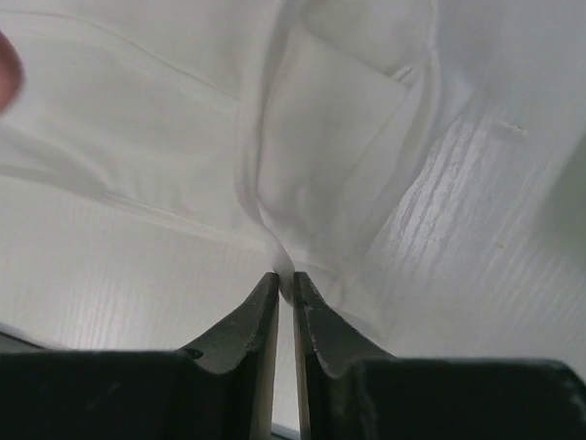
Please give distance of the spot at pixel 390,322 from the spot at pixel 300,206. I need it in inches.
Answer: 2.7
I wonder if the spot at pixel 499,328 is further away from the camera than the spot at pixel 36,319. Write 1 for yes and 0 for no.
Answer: 0
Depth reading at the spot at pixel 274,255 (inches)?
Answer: 6.6
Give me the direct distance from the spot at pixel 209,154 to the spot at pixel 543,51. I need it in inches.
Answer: 5.1
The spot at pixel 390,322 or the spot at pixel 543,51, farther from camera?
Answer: spot at pixel 390,322
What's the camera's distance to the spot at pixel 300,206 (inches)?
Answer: 6.4
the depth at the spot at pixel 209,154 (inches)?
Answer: 6.3
